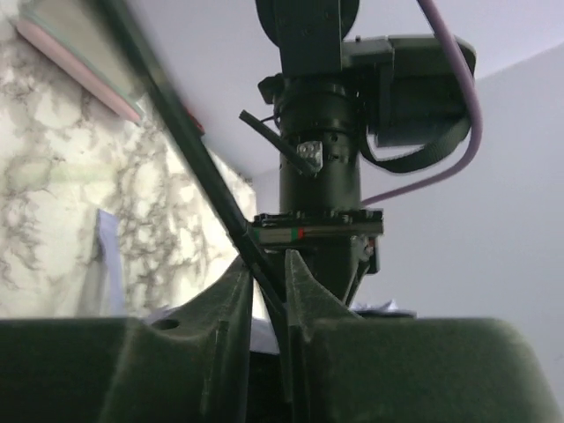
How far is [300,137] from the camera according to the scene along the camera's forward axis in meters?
0.227

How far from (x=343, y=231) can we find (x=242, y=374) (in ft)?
0.351

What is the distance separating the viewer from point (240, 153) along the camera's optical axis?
2.962ft

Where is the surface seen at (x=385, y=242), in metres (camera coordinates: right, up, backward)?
(0.210, -0.061, -0.717)

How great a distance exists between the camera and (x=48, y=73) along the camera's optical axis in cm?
45.1

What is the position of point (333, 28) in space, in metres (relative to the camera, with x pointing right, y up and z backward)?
(0.027, 0.102, -0.190)

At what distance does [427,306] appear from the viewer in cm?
63.2

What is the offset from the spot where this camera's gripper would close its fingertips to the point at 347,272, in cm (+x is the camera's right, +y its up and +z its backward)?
(3.9, -1.2, -3.4)

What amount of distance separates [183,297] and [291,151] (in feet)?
1.334

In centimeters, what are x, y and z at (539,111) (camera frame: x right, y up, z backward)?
(51.9, 20.7, -69.5)

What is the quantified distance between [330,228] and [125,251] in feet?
1.235

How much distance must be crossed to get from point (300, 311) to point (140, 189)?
0.513 meters

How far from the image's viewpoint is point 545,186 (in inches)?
24.92

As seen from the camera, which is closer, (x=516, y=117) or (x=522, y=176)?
(x=522, y=176)

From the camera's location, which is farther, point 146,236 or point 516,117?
point 516,117

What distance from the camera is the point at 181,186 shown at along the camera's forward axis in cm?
64.3

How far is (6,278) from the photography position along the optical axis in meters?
0.331

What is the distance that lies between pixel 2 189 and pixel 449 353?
1.463 feet

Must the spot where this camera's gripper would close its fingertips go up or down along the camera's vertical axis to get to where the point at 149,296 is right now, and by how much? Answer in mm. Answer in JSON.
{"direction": "down", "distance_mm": 98}

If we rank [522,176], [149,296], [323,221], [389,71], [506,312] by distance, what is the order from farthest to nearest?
1. [522,176]
2. [506,312]
3. [149,296]
4. [389,71]
5. [323,221]

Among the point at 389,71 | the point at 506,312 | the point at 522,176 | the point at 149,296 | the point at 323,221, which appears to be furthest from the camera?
the point at 522,176

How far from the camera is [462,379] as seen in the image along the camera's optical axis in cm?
3.0

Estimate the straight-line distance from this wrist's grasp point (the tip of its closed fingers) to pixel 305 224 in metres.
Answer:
0.050

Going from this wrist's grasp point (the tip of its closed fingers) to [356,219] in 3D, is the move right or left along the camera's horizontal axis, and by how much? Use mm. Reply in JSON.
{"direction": "right", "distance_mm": 46}

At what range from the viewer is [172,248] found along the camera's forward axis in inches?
22.14

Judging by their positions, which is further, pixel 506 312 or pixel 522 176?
pixel 522 176

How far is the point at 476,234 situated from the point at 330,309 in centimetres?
66.6
